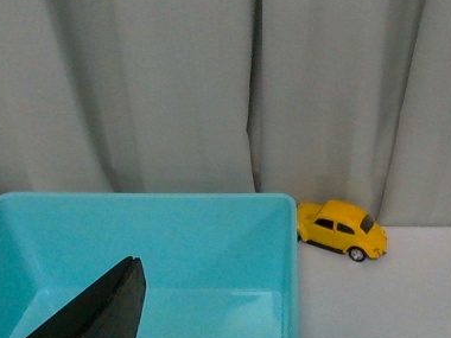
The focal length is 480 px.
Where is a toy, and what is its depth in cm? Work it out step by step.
Position in the image: (336, 225)
Edge pixels: (333, 250), (351, 204)
Size in the image = √((351 - 333)² + (250 - 204)²) = 49 px
Physical size ≈ 4.9 cm
Distance = focal length · physical size / size in the image = 480 · 4.9 / 49 = 48.0 cm
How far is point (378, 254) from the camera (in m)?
0.45
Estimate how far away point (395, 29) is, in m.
0.39
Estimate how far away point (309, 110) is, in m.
0.43
